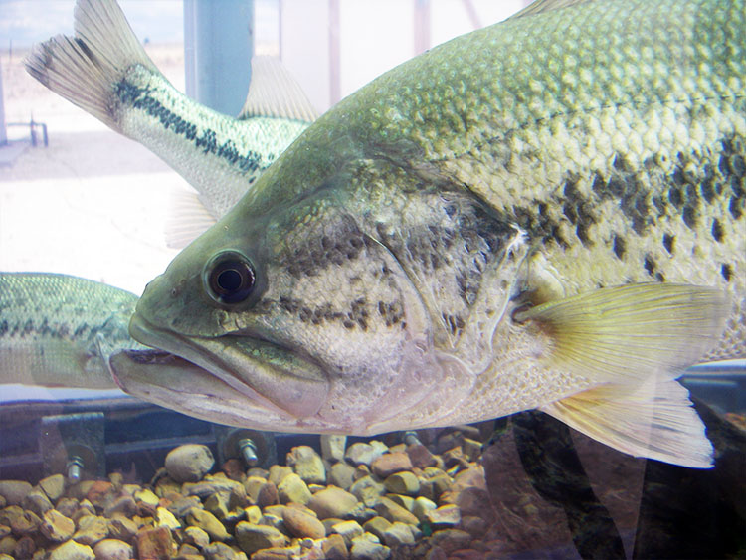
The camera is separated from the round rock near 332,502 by 475 millimetres.
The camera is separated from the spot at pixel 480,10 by 562 millimetres.
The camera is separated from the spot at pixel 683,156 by 282 millimetres.
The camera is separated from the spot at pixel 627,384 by 285 millimetres.
